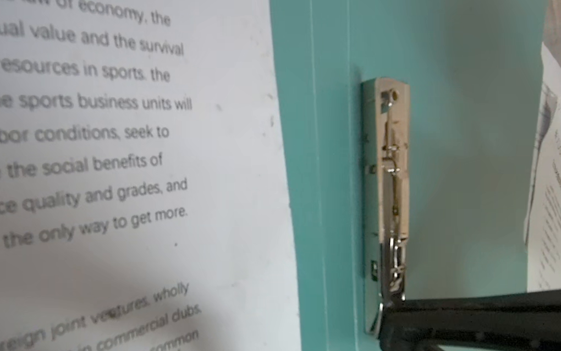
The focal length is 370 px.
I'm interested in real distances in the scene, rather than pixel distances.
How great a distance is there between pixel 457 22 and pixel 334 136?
124mm

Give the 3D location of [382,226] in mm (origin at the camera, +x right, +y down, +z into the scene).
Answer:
(39, 20, 154)

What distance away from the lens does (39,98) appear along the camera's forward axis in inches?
2.75

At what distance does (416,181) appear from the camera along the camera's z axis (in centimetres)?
18.8

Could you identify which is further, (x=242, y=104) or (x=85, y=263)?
(x=242, y=104)

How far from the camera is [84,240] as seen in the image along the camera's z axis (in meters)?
0.07

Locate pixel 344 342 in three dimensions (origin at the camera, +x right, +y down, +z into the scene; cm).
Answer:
(2.4, 6.2, 14.5)

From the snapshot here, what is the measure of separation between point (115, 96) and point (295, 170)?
0.206 ft

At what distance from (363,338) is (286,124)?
91 mm

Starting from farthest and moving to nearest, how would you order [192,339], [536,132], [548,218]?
[548,218] > [536,132] > [192,339]

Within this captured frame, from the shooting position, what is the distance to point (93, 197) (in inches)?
3.03

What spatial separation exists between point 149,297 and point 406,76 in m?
0.15

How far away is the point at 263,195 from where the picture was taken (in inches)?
4.51

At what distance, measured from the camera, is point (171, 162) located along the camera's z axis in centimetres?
9.2

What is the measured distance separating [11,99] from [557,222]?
492 mm

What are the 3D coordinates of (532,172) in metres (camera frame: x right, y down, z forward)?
(0.204, 0.000, 0.344)

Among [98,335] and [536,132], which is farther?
[536,132]

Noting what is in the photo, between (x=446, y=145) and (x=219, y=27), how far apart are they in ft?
0.49

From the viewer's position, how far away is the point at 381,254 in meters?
0.15

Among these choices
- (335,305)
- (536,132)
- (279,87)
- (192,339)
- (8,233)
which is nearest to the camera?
(8,233)

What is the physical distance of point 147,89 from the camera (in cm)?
8.8

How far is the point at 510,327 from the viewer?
0.443 ft
